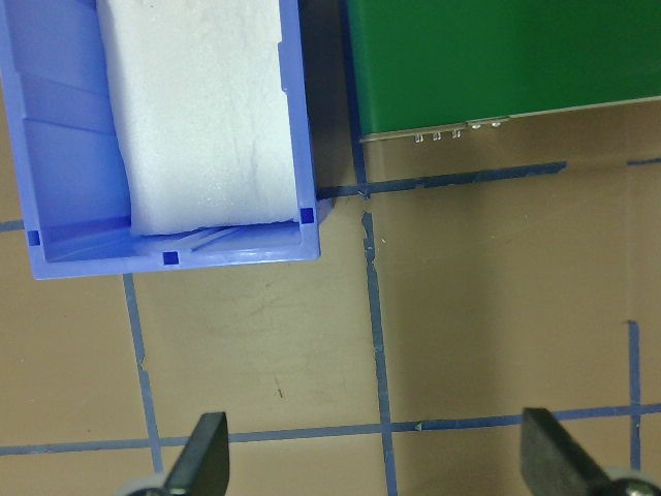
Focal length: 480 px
The horizontal and vertical correction to target the blue bin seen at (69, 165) is 0.213 metres left and 0.097 metres up.
The distance from the camera to the blue bin comes out to 0.361 metres.
